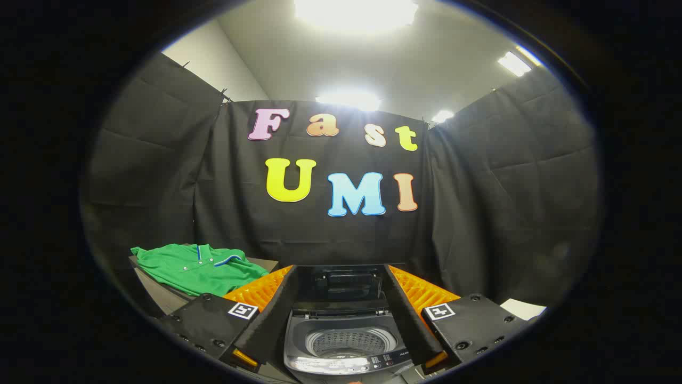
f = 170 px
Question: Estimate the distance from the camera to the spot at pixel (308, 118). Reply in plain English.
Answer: The spot at pixel (308, 118) appears at a camera distance of 114.8 cm.

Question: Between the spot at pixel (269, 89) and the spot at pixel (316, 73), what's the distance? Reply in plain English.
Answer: The spot at pixel (269, 89) and the spot at pixel (316, 73) sit about 85.5 cm from each other.

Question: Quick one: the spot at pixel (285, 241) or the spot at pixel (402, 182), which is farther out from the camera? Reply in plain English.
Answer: Of the spot at pixel (402, 182) and the spot at pixel (285, 241), the one farther from the camera is the spot at pixel (402, 182).

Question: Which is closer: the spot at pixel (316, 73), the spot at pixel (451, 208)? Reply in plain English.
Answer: Of the spot at pixel (451, 208) and the spot at pixel (316, 73), the one nearer the lens is the spot at pixel (451, 208).

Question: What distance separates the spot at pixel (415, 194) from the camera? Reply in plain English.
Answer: Measured from the camera, the spot at pixel (415, 194) is 114.5 cm away.

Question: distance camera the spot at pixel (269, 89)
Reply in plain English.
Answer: Along the camera's viewing axis, the spot at pixel (269, 89) is 206.9 cm out.

